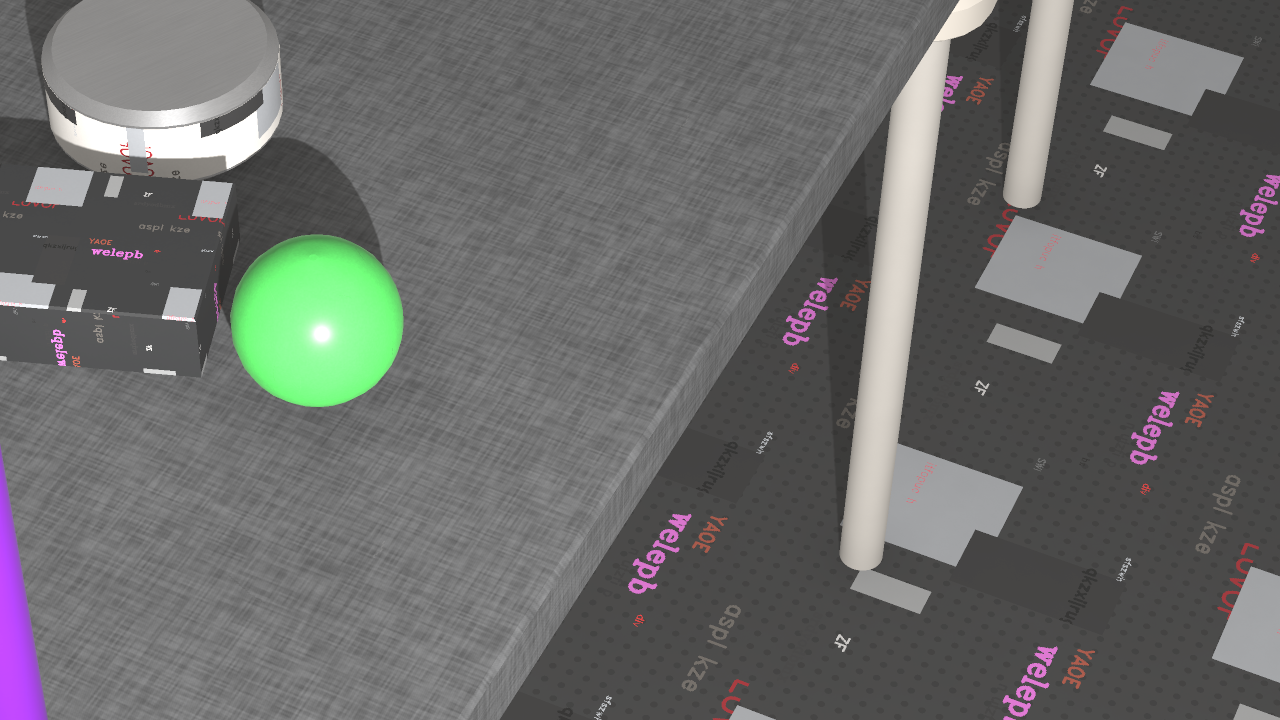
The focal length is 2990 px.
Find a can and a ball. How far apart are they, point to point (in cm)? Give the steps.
Can: at (163, 85), depth ≈ 105.8 cm
Ball: at (316, 320), depth ≈ 95.7 cm
Difference across the image ≈ 10.7 cm
Depth difference = 105.8 - 95.7 = 10.1 cm
Distance = sqrt(difference across the image^2 + depth difference^2) = sqrt(10.7^2 + 10.1^2) = 14.7 cm
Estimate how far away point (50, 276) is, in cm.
99.7
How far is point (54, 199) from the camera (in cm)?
102.5
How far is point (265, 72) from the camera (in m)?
1.069
